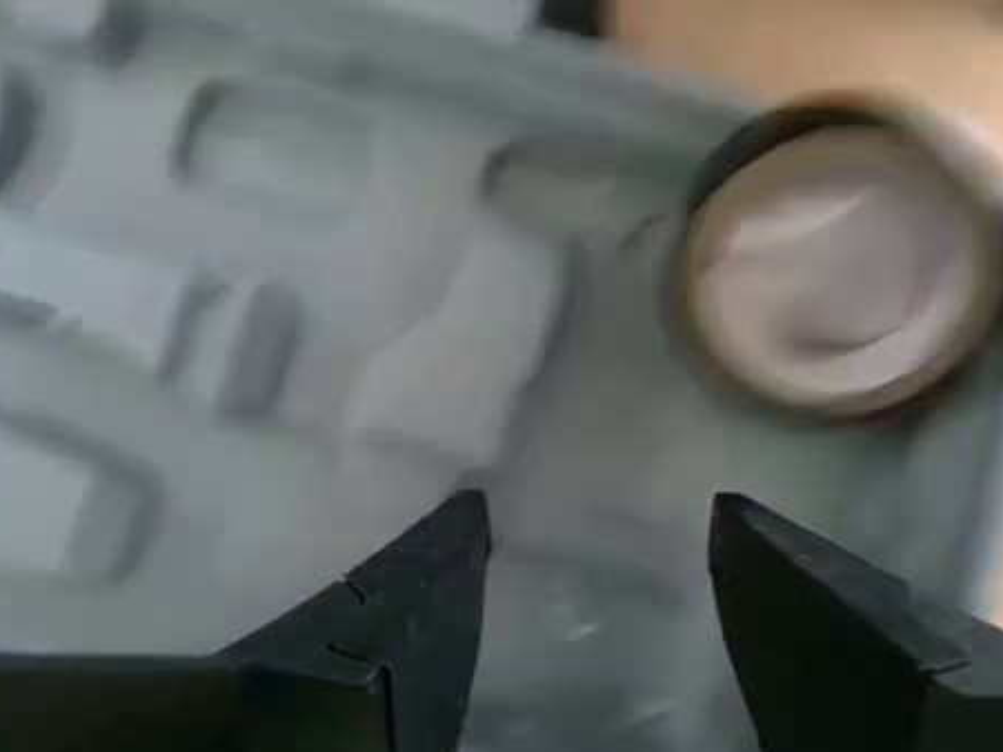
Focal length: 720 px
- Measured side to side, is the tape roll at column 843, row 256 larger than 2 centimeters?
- Yes.
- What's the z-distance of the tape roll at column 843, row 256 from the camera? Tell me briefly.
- About 10.7 centimeters from the camera.
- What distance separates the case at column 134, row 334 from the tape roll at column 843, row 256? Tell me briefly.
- 11.6 centimeters or so.
